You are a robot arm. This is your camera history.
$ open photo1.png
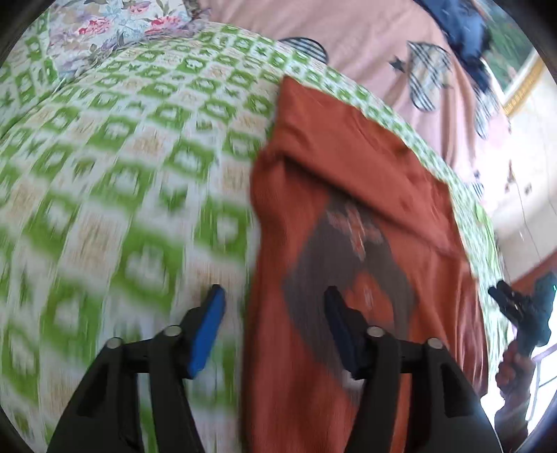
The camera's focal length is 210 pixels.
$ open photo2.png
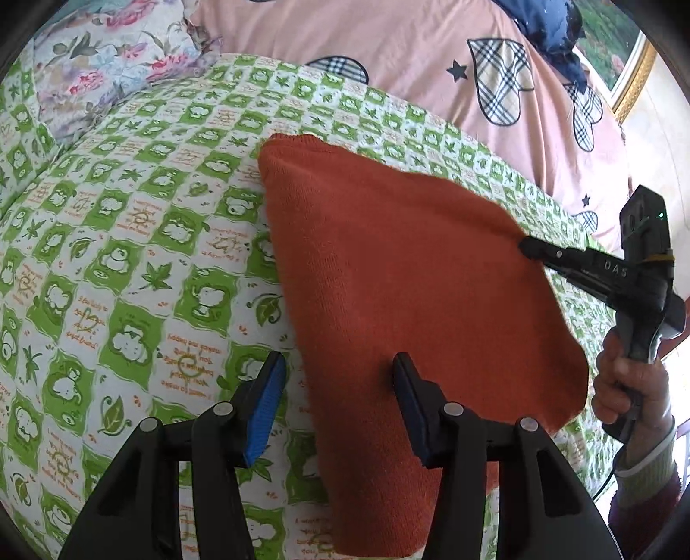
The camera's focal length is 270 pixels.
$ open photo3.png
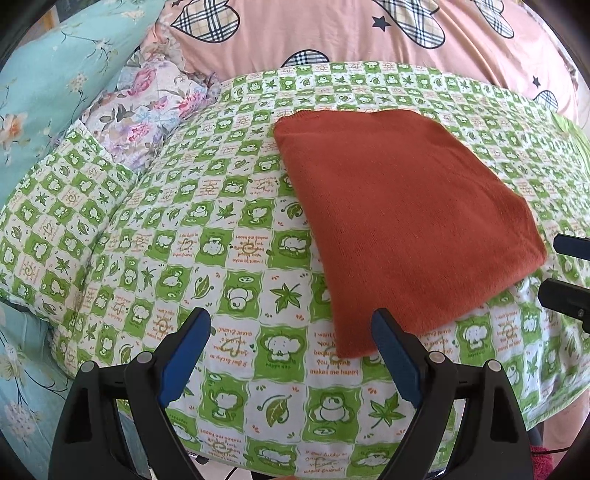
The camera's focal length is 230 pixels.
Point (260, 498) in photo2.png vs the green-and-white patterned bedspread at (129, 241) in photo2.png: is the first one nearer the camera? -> Yes.
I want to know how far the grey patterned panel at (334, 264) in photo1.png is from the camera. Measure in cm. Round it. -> 16
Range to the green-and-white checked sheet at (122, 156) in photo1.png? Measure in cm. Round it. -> 13
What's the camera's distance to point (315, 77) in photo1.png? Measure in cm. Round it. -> 36
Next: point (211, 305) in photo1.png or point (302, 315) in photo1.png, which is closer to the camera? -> point (211, 305) in photo1.png
